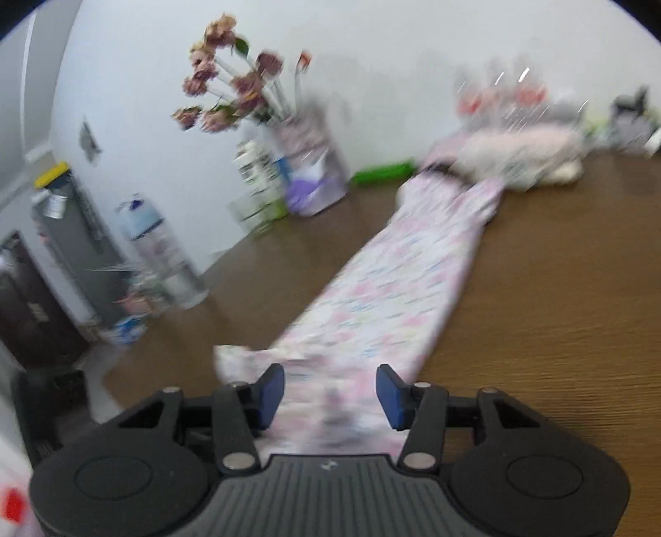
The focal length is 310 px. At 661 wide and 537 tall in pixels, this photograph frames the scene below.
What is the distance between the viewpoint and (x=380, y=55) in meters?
0.578

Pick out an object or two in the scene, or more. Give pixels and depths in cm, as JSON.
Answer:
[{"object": "brown desk", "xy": [557, 309], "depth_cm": 19.8}, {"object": "pink floral garment", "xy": [395, 281], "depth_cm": 30.9}]

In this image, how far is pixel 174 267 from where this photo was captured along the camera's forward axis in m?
0.503

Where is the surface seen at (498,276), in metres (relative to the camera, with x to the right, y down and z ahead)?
(0.158, -0.019, 0.262)

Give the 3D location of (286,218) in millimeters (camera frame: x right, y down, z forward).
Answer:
(-111, -195, 740)

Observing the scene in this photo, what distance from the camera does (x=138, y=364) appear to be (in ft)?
1.447

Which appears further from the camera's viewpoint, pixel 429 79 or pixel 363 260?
pixel 429 79

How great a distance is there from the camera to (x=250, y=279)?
0.509 metres

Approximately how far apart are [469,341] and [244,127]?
1.032 m

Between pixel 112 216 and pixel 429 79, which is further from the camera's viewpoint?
pixel 112 216

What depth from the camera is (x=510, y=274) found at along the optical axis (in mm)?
256

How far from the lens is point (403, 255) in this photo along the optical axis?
0.340 m

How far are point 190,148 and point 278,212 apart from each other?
0.728 metres

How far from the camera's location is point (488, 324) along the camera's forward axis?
0.735 ft

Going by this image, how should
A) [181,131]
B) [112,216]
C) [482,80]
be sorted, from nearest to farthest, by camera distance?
[482,80] → [181,131] → [112,216]

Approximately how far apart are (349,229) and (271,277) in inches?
6.00

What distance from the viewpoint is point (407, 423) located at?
0.094 metres

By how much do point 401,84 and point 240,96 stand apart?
0.400m
